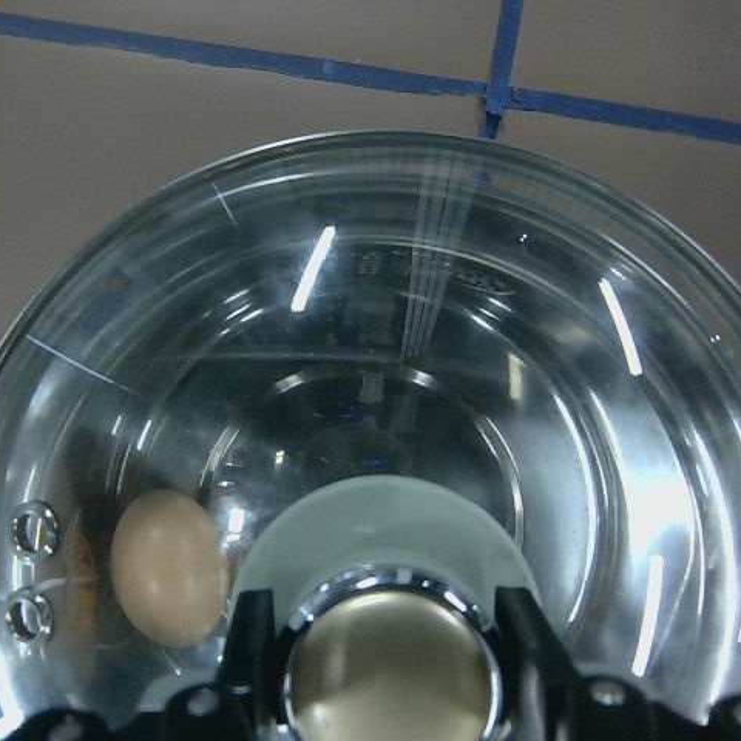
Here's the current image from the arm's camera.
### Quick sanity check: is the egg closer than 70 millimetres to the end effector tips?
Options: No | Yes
No

